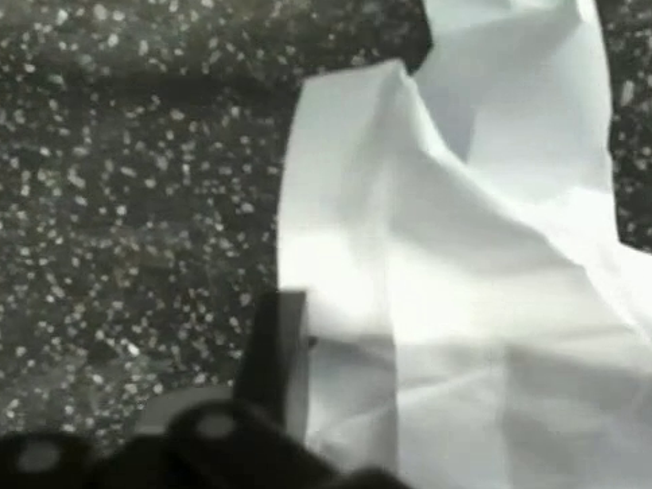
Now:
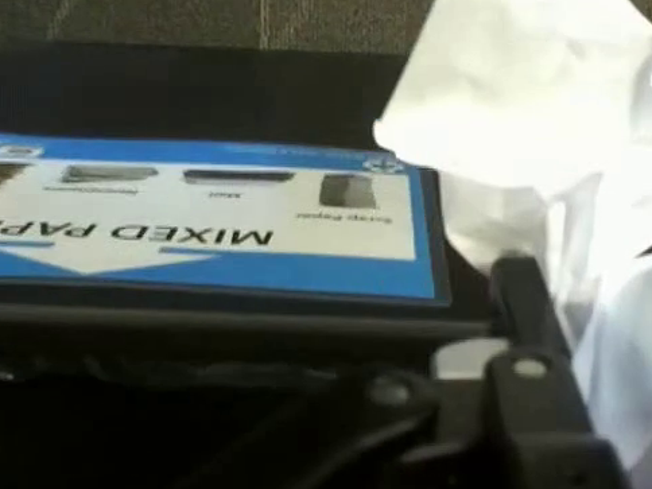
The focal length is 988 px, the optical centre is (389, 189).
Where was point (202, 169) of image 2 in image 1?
out of view
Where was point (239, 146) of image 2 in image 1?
out of view
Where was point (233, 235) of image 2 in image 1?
out of view
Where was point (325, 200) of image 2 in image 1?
out of view
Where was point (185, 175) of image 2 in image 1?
out of view
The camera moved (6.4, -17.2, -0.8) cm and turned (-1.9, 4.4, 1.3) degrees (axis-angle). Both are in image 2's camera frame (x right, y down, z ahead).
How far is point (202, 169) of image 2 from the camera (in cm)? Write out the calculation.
Match in image 1: out of view, so can't triangulate
Depth ≈ 54.2 cm
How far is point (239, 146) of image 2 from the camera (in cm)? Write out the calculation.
Match in image 1: out of view, so can't triangulate
Depth ≈ 58.8 cm
